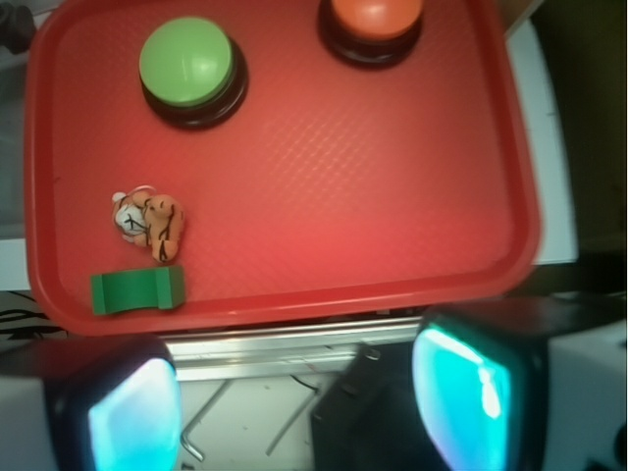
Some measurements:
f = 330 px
**Question:** Depth to the tiger plush at x=150, y=225, please.
[1] 231 mm
[2] 52 mm
[3] 109 mm
**Answer:** [1] 231 mm

**Question:** Say whether the tray at x=392, y=195 is located less than 500 mm from the camera that shot this.
[1] Yes
[2] No
**Answer:** [1] Yes

**Question:** depth from camera for the point at x=322, y=256
[1] 260 mm
[2] 2308 mm
[3] 1114 mm
[4] 538 mm
**Answer:** [1] 260 mm

